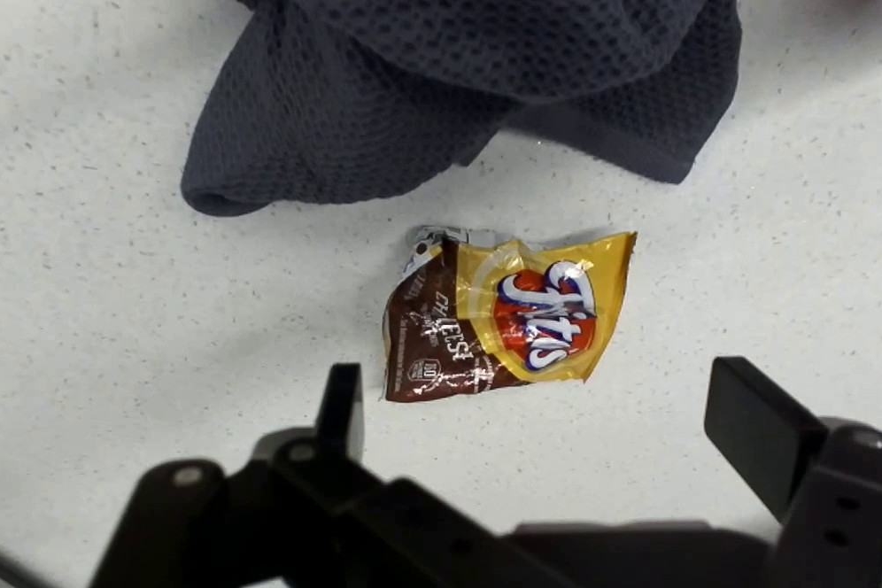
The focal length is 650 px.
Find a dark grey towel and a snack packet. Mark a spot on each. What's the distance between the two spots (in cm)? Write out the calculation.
Dark grey towel: at (371, 87), depth ≈ 21.2 cm
Snack packet: at (501, 308), depth ≈ 33.0 cm
Offset across the image ≈ 9.1 cm
Depth offset = 33.0 - 21.2 = 11.8 cm
Distance = √(offset across the image² + depth offset²) = √(9.1² + 11.8²) = 14.9 cm
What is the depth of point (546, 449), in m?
0.447
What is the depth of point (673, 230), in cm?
34.4
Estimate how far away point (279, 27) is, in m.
0.235
